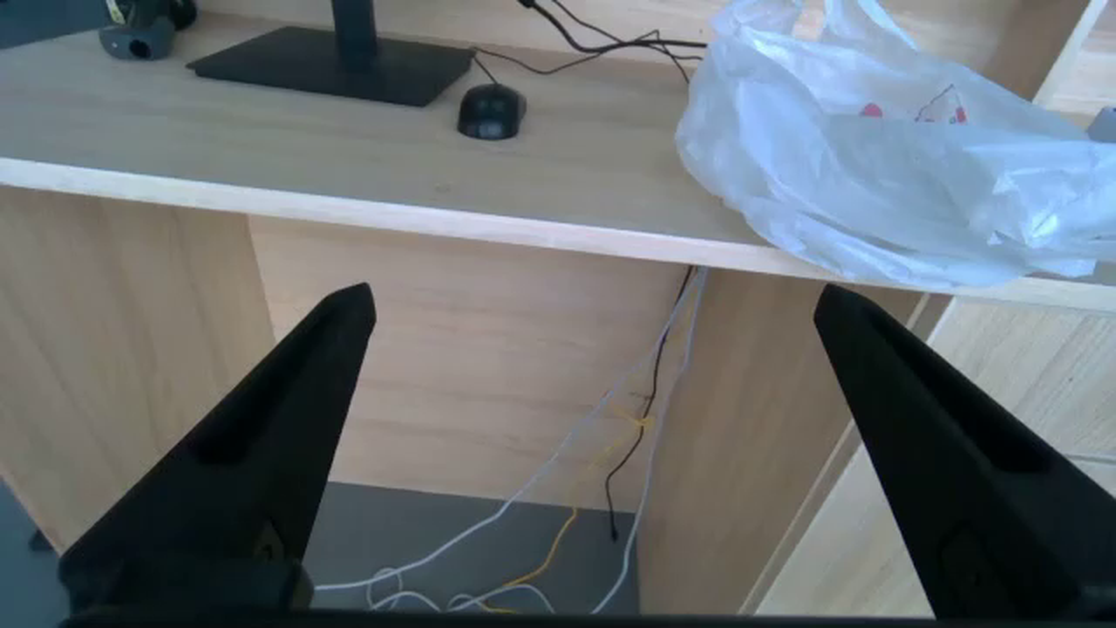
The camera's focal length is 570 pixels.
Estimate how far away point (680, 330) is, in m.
0.93
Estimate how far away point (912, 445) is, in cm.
9.6
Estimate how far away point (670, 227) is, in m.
0.30
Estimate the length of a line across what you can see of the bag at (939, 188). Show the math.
Physical size ≈ 25.4 cm
Opposite edges: (706, 53), (1088, 275)
Size in the image = √((1088 − 706)² + (275 − 53)²) = 442 px
